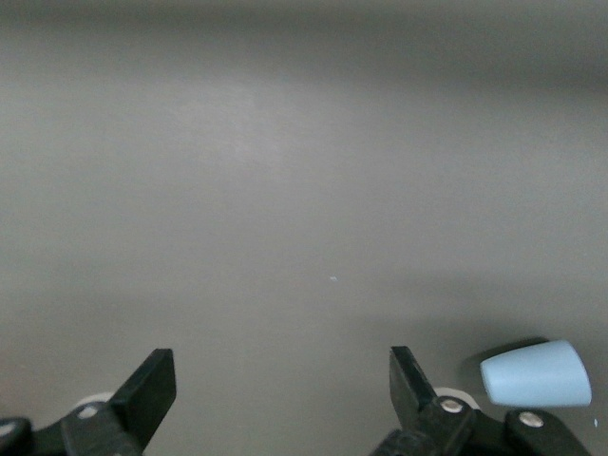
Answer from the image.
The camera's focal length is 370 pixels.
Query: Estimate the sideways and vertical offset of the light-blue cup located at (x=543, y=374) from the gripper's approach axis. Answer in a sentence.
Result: The alignment correction needed for the light-blue cup located at (x=543, y=374) in the end effector's frame is 11.8 in right and 5.4 in down.
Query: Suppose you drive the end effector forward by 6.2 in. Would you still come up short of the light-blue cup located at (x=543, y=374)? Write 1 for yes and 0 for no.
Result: 1
